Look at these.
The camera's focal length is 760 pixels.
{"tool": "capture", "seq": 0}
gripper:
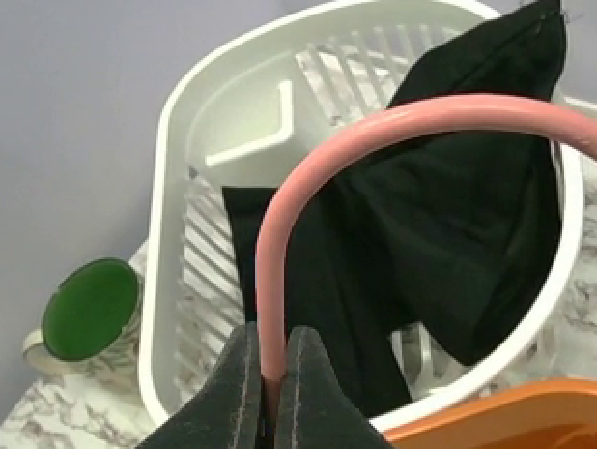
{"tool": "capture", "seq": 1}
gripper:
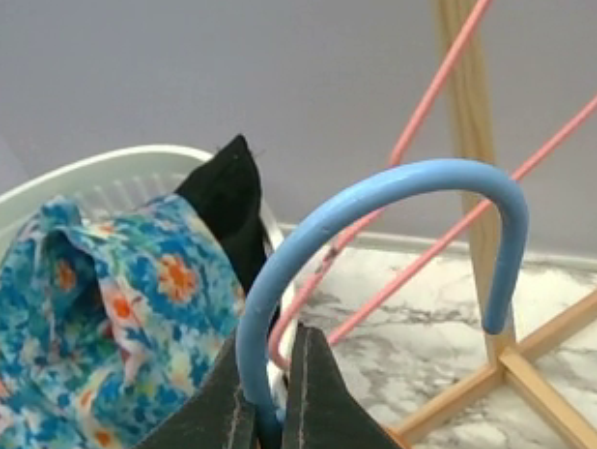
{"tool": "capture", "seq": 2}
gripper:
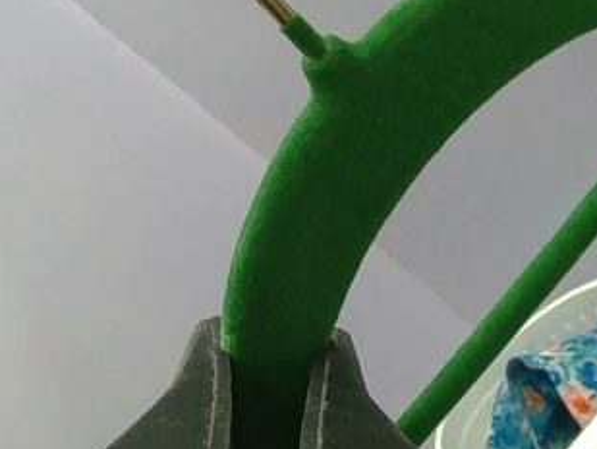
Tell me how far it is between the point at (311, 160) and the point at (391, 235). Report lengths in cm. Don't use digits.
ninety-eight centimetres
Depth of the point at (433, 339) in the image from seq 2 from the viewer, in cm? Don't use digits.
one hundred eleven centimetres
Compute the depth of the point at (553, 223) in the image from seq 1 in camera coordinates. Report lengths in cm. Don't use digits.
seventy-three centimetres
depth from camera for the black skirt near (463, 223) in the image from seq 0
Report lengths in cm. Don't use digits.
fifty-six centimetres
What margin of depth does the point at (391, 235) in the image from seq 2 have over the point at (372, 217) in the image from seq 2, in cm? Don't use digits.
ninety-six centimetres
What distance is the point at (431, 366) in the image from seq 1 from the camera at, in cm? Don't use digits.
seventy centimetres
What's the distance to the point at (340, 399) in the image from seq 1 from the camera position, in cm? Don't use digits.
ten centimetres
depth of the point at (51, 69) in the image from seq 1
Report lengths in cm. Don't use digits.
eighty-four centimetres
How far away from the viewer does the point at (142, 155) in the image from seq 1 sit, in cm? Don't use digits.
seventy-eight centimetres
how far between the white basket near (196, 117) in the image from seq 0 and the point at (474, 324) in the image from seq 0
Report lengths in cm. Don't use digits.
thirty-five centimetres
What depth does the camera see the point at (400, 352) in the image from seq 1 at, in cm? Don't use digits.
seventy-two centimetres
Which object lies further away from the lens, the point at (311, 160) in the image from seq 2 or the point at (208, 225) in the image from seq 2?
the point at (208, 225) in the image from seq 2
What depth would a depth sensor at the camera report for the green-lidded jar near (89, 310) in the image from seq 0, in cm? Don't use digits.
seventy centimetres
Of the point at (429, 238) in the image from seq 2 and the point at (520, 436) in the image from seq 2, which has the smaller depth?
the point at (520, 436) in the image from seq 2
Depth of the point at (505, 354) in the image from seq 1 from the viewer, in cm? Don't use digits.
sixty-four centimetres
